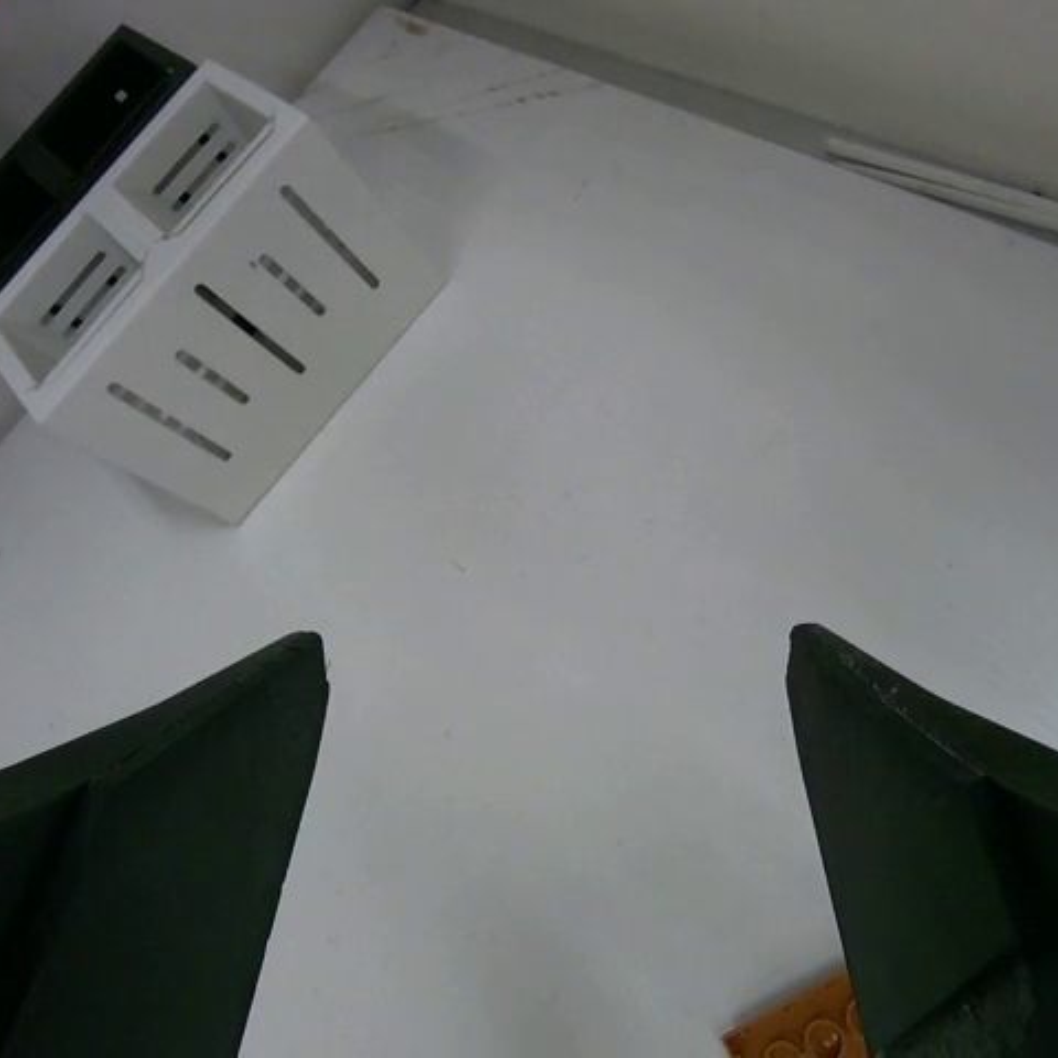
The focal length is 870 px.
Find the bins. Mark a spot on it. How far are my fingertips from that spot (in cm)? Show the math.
Where the fingertips would meet: pixel (556, 648), depth ~ 14.9 cm
Bins: pixel (206, 331), depth ~ 42.2 cm
Forward = object depth - fingertip depth = 42.2 - 14.9 = 27.3 cm
Right of the fingertips ~ -18.0 cm
Down from the fingertips ~ -11.8 cm
Straight-line distance = sqrt(forward**2 + right**2 + down**2) = sqrt(27.3**2 + (-18.0)**2 + (-11.8)**2) = 34.8 cm
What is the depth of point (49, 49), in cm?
54.2
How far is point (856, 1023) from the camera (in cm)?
28.6
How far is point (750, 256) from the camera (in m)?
0.430
